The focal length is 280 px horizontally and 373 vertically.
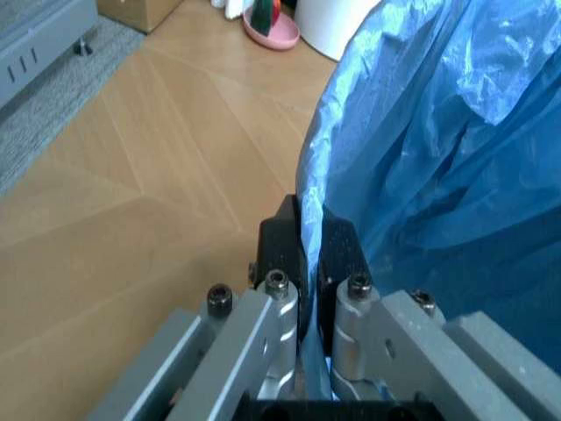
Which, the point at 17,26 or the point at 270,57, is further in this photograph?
the point at 270,57

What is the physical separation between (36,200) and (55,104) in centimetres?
19.8

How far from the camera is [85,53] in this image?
68.3 centimetres

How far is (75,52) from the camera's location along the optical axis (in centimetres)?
68.0

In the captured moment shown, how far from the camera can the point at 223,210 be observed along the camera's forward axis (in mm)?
559

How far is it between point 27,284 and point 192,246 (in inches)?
9.11

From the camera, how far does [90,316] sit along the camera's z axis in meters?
0.400

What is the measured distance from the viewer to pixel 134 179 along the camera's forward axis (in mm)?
539

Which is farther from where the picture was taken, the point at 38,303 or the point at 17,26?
the point at 17,26

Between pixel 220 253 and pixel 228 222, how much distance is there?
56 millimetres

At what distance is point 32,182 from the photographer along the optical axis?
0.478m

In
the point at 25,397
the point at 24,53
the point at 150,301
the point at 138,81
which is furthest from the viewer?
the point at 138,81

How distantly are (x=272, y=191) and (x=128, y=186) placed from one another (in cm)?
28.3

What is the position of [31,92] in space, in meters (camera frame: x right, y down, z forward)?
(-0.508, -0.181, 0.575)

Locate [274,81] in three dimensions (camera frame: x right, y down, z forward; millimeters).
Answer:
(-11, -293, 855)

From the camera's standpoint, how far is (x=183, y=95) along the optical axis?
706mm

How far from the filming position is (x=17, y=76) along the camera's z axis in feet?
1.696
